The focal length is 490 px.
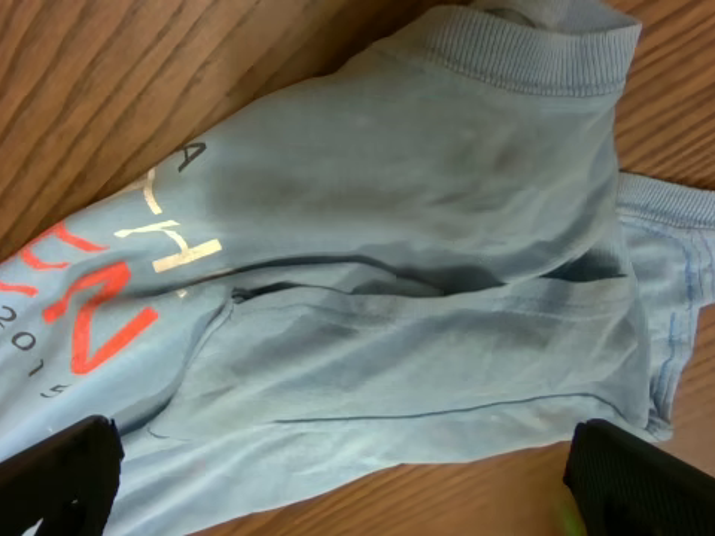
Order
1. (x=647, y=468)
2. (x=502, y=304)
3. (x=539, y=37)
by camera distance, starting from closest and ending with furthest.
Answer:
(x=647, y=468) < (x=539, y=37) < (x=502, y=304)

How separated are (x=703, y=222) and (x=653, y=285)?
32 mm

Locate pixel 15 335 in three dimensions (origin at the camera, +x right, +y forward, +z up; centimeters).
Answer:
(-15.9, 21.8, -3.2)

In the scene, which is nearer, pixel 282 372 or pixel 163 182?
pixel 163 182

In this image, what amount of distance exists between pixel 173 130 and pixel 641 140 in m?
0.180

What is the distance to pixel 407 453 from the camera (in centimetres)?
26.6

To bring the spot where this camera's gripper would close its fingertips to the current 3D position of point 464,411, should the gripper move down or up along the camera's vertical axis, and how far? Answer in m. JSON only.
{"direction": "down", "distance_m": 0.038}

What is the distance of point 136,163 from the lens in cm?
19.1

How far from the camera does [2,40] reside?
0.546 ft

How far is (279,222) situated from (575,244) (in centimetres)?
11.6

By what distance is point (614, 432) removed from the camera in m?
0.084

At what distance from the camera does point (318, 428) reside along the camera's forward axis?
0.254 metres

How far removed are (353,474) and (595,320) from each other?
165 mm

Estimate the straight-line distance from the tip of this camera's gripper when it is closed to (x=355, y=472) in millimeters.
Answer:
209

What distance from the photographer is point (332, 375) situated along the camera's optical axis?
223 millimetres

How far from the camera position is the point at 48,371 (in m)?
0.224

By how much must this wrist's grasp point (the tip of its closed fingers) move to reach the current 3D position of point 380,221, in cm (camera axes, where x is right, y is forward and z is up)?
(1.2, 9.2, 5.2)

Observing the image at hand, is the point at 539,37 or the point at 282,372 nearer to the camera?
the point at 539,37

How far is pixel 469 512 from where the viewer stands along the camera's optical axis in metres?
0.322

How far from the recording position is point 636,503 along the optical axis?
77mm

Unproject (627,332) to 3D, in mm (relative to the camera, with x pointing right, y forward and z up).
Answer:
(118, 213, -28)

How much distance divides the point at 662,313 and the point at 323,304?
0.155 meters

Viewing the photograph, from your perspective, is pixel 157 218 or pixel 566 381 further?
pixel 566 381

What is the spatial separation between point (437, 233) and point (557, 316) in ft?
0.223

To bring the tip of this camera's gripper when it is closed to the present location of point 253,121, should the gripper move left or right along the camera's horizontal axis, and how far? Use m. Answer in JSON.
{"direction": "left", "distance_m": 0.036}

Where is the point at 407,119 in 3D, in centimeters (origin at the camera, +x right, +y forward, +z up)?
(1.7, 16.6, 5.1)

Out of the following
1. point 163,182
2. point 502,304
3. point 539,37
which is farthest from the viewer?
point 502,304
